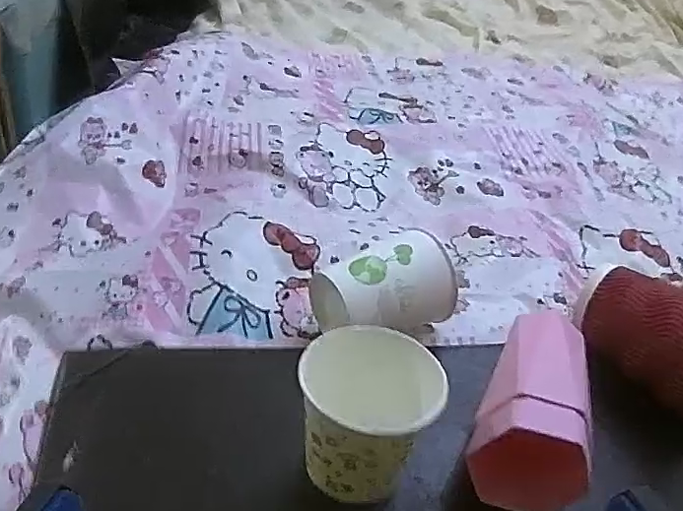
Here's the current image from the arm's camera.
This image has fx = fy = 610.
To get to the small yellowish patterned paper cup at <367, 413> in this view, which way must the red ribbed cup at <674, 344> slide, left or right?
Left.
Which way across the photo must the pink faceted cup at <529, 426> be dragged so that it reaches the small yellowish patterned paper cup at <367, 413>? Answer right or left.
Left.
Is the small yellowish patterned paper cup at <367, 413> broader than 39 millimeters? Yes or no?
Yes.
Should the red ribbed cup at <674, 344> go down or up in the frame in order to reach the pink faceted cup at <529, 426>?
Down.
